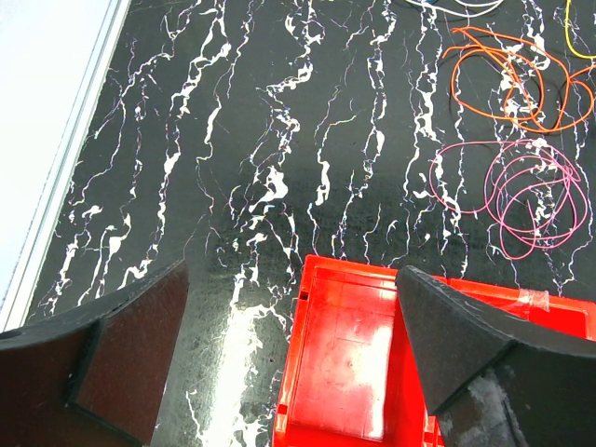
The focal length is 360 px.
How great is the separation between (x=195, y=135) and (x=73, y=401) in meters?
0.389

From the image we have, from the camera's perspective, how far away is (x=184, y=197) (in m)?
0.407

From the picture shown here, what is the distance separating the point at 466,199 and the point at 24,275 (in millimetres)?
489

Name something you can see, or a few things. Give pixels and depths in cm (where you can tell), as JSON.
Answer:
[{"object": "pink cable", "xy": [521, 191]}, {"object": "red bin", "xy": [358, 354], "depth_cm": 35.9}]

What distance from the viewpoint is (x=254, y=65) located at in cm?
44.7

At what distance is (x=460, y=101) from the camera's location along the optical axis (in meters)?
0.427

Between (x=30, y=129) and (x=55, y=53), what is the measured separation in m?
0.100

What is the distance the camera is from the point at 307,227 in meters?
0.395

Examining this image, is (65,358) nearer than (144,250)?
Yes

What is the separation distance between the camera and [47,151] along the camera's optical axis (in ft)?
1.385

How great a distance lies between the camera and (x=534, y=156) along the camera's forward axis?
406 millimetres

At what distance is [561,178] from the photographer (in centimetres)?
40.0

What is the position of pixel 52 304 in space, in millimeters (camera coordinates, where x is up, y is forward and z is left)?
(-82, 382, 262)

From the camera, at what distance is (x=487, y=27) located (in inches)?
17.75

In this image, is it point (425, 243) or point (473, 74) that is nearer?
point (425, 243)

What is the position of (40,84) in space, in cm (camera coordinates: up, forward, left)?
(16.7, 42.1, 30.4)

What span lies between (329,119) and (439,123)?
12.8cm

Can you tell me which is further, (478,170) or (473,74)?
(473,74)
